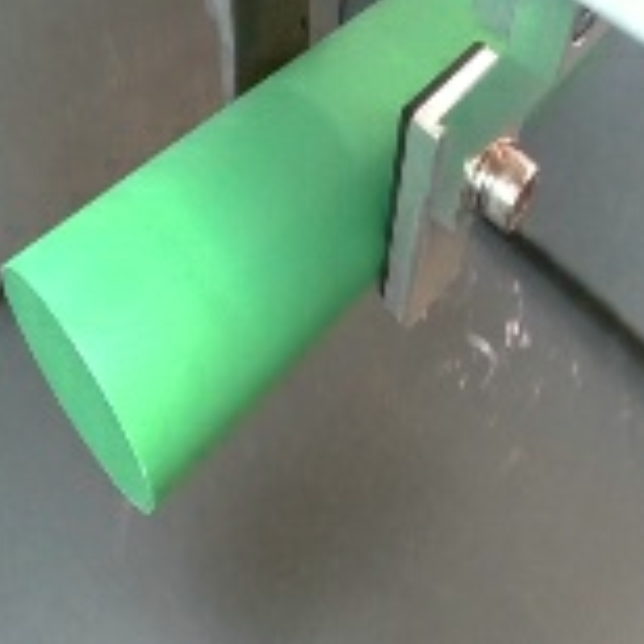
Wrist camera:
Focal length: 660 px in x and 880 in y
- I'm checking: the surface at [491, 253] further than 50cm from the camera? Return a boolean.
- false
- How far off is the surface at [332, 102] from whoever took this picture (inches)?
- 5.5in
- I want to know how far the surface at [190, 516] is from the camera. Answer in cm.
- 21.6cm
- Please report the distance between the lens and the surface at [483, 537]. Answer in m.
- 0.218m
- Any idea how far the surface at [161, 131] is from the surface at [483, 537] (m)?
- 0.181m
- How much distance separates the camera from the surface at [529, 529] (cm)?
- 22.0cm
